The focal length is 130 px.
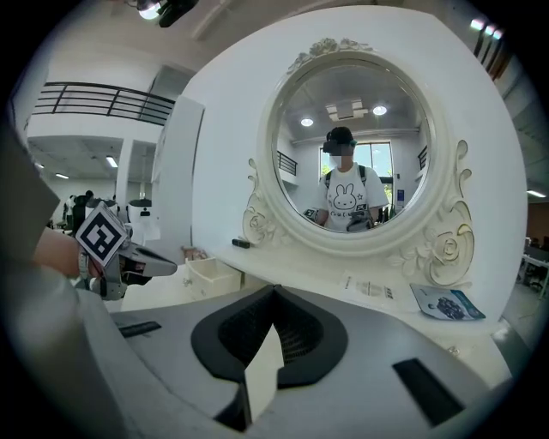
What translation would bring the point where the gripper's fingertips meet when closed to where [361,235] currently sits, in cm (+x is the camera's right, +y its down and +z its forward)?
(19.3, -1.8, 13.7)

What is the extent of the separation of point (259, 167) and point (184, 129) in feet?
3.047

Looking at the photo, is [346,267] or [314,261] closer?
[346,267]

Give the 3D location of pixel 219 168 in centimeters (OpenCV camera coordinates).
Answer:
(-28.9, -26.5, 62.0)

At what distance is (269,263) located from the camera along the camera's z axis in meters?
0.338

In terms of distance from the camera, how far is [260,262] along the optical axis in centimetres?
34.1

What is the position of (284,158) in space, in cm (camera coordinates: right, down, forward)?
(3.3, -20.1, 40.2)

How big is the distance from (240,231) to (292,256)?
0.244 m

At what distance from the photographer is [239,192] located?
1.650 feet

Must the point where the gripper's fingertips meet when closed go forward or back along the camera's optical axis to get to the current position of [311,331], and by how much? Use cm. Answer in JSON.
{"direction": "back", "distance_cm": 4.6}

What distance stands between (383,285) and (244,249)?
0.394 m

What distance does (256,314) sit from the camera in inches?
3.08

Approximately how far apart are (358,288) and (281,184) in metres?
0.333

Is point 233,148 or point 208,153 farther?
point 208,153

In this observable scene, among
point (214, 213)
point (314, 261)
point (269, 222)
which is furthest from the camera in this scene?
point (214, 213)

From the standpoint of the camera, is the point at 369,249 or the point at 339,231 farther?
the point at 339,231

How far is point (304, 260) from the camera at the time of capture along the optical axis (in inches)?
13.16

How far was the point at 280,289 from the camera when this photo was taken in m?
0.099

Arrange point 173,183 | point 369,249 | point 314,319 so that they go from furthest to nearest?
point 173,183
point 369,249
point 314,319

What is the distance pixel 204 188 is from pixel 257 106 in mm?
563

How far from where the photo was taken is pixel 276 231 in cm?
38.7

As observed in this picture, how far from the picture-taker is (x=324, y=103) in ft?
1.022

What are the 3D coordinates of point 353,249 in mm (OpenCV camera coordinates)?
(169, 64, 246)

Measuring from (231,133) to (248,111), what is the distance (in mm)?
136

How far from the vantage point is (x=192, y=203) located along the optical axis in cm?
91.9

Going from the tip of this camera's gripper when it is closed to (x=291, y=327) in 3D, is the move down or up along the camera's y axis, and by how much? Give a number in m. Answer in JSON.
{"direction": "down", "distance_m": 0.026}

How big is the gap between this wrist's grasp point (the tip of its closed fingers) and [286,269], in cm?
21.4
